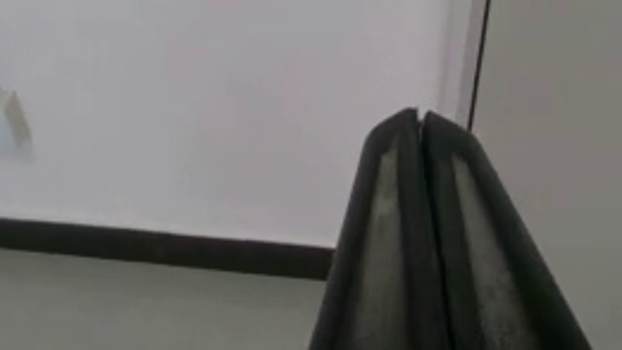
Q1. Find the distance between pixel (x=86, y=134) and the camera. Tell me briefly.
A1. Pixel (x=86, y=134) has a depth from the camera of 876 mm.

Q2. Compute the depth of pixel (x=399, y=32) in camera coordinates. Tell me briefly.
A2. The z-distance from the camera to pixel (x=399, y=32) is 727 mm.

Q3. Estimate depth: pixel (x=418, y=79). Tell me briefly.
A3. The camera is separated from pixel (x=418, y=79) by 762 mm.

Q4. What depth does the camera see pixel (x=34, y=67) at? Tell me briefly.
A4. Measured from the camera, pixel (x=34, y=67) is 818 mm away.

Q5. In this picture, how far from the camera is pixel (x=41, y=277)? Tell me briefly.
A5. In this image, the depth of pixel (x=41, y=277) is roughly 994 mm.

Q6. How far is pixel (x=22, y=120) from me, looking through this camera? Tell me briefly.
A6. The camera sees pixel (x=22, y=120) at a depth of 873 mm.

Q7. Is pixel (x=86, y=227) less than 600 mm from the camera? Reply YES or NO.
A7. NO

